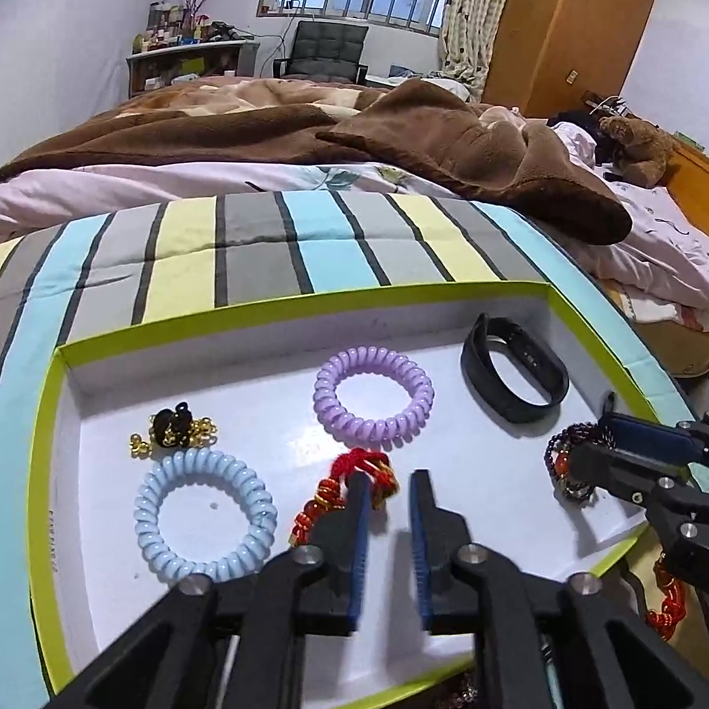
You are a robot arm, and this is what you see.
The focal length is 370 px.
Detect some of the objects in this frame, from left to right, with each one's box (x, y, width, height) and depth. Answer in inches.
light blue coil bracelet: [134, 448, 143, 135], 4.4 in
red braided bracelet: [289, 448, 110, 99], 4.8 in
purple coil hair tie: [314, 346, 120, 97], 6.1 in
black fitness wristband: [461, 314, 109, 110], 7.7 in
brown teddy bear: [599, 116, 76, 73], 37.8 in

